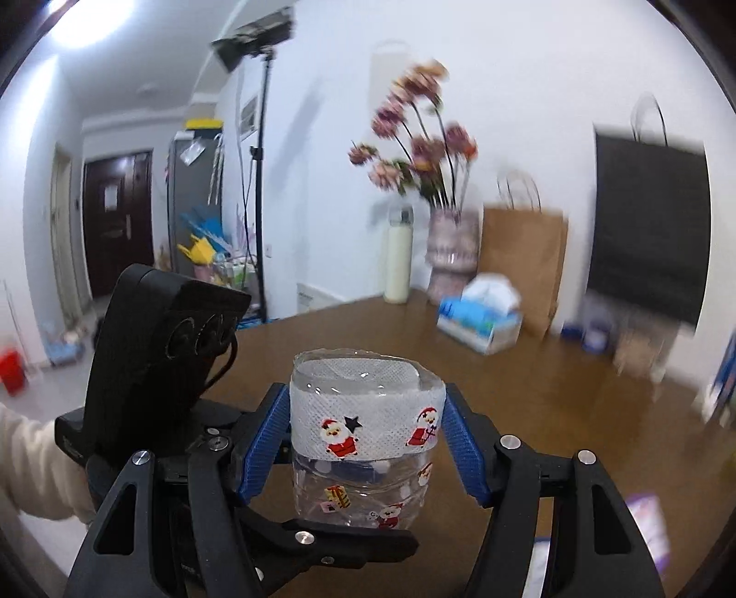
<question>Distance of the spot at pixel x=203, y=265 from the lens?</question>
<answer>about 2089 mm</answer>
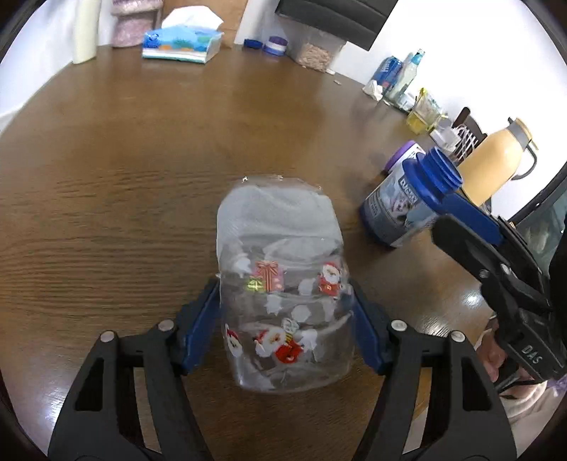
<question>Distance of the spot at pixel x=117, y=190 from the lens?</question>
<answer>about 128 mm</answer>
